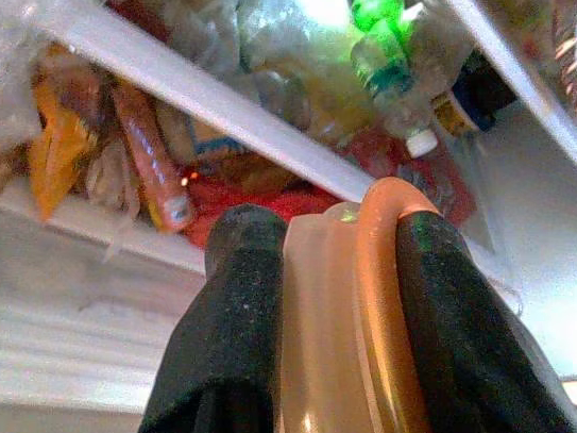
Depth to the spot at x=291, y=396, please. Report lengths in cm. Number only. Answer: 7.1
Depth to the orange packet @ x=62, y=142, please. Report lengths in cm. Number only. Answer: 34.7
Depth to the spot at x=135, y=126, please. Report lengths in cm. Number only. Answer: 38.2
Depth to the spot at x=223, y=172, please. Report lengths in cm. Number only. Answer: 46.4
